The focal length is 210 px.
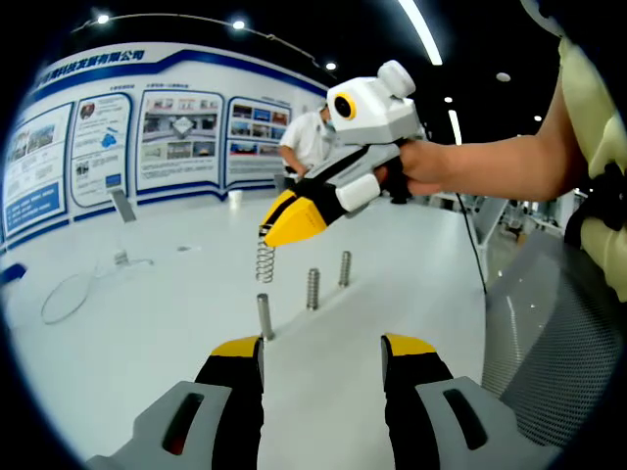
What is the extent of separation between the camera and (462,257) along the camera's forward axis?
1.552ft

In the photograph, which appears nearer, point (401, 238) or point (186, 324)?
point (186, 324)

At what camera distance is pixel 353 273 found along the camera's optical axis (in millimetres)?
377

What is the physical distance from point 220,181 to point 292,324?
2.30 metres

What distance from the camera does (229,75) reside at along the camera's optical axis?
167.5 centimetres

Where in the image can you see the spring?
(265, 262)

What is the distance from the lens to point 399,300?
0.30 m

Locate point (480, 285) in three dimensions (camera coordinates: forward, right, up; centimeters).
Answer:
(32.5, 33.5, -9.3)

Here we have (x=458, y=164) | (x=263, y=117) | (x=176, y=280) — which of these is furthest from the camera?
(x=263, y=117)

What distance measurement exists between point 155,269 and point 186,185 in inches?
75.92

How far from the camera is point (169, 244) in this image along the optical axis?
1.498ft

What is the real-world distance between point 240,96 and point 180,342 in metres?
2.62

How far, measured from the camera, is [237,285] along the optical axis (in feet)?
1.03

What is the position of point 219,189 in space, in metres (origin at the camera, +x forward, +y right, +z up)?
(2.143, -1.129, 0.582)

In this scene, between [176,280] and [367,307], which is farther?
[176,280]

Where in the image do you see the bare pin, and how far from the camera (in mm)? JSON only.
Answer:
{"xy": [265, 316], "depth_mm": 198}

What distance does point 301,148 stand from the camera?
4.929 feet

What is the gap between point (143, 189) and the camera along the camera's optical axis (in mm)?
1435

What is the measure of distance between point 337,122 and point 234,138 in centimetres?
238.6
